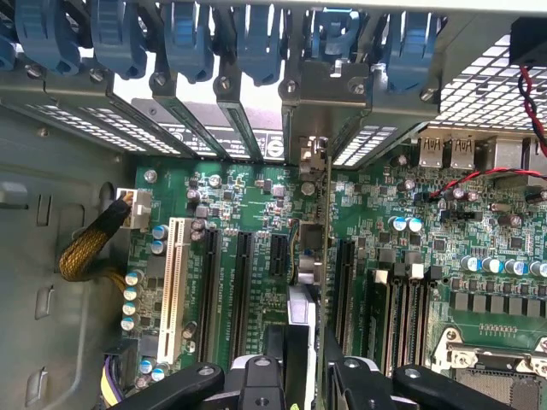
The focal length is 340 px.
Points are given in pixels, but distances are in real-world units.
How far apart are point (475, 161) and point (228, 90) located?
0.532ft

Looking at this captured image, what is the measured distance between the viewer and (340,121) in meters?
0.116

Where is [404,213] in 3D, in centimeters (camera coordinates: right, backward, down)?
(8.2, -20.7, 0.3)

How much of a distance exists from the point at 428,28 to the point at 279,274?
0.498 feet

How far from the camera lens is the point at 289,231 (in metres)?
0.210

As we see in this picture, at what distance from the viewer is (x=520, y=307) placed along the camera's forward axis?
19.7cm

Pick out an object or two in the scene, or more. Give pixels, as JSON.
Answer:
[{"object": "gpu", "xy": [309, 248]}]

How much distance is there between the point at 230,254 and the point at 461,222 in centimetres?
14.5

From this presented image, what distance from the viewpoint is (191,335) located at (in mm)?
204

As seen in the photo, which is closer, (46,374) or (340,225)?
(46,374)

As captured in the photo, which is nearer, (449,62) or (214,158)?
(449,62)

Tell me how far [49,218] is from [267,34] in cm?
13.0

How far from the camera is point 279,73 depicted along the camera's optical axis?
0.097m

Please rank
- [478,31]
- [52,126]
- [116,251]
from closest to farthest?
[478,31] < [52,126] < [116,251]

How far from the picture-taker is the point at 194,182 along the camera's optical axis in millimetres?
214

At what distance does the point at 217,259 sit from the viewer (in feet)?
0.689

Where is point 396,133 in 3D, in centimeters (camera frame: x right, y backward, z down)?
(4.5, -12.2, -2.8)

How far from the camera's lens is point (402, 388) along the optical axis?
0.096m
